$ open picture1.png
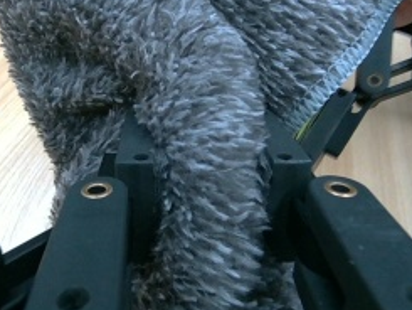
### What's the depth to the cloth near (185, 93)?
8.7 cm.

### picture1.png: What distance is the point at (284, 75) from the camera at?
10.0 cm.

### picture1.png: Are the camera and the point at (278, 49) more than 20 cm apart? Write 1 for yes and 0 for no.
0

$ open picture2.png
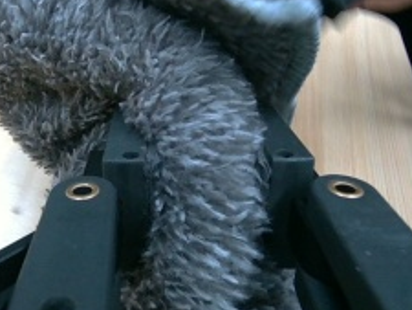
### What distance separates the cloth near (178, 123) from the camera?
8.6 cm.

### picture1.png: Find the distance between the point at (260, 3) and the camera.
11.0 cm.

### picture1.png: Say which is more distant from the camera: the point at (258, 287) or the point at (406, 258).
The point at (258, 287).

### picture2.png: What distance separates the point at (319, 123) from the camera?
28.8 cm.

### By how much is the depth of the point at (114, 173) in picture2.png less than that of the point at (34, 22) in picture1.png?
2.5 cm.

